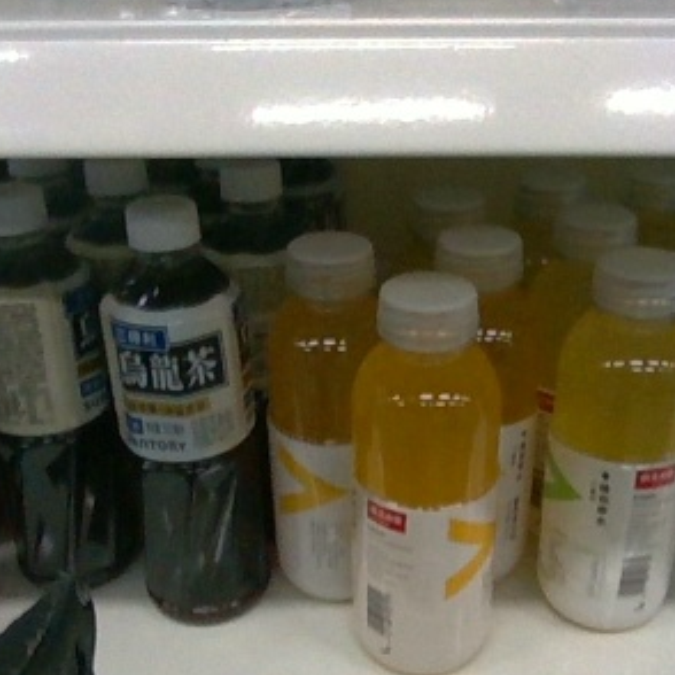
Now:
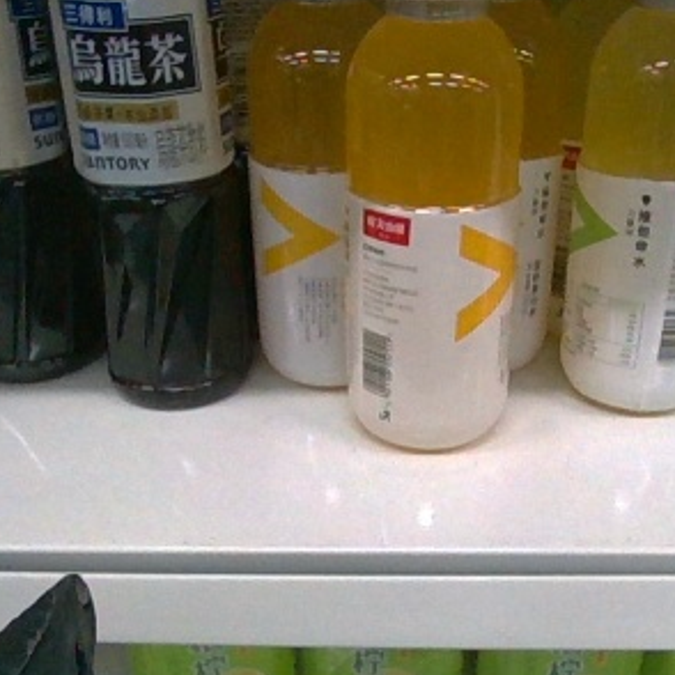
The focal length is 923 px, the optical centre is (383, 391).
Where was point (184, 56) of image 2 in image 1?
[215, 362]
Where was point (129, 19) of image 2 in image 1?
[170, 342]
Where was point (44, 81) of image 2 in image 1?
[93, 356]
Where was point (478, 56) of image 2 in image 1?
[462, 377]
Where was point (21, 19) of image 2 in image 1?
[74, 314]
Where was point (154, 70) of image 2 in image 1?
[190, 376]
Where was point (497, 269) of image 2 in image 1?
[479, 543]
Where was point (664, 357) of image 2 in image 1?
[623, 592]
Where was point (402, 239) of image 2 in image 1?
[400, 528]
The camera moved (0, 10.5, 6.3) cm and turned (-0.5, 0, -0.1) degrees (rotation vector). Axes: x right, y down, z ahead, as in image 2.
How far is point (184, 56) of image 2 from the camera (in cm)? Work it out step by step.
Match in image 1: (215, 362)
Lens distortion: small
With the camera's turn undone = (215, 362) rotated by (0.5, 0, 0.1) degrees = (215, 354)
Disparity in y = 354 - 56 = 298 px
Pixels from centre = 354 - 391 = -37 px
Depth = (focal length · move down - pixels from centre · move ahead) / disparity = (923 · 10.5 - (-37) · 6.3) / 298 = (9691.5 - (-233.1)) / 298 = 9924.6 / 298 = 33.3 cm
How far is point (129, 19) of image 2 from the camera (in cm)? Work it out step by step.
Match in image 1: (170, 342)
Lens distortion: small
With the camera's turn undone = (170, 342) rotated by (0.5, 0, 0.1) degrees = (170, 334)
Disparity in y = 334 - 19 = 315 px
Pixels from centre = 334 - 391 = -57 px
Depth = (focal length · move down - pixels from centre · move ahead) / disparity = (923 · 10.5 - (-57) · 6.3) / 315 = (9691.5 - (-359.1)) / 315 = 10050.6 / 315 = 31.9 cm
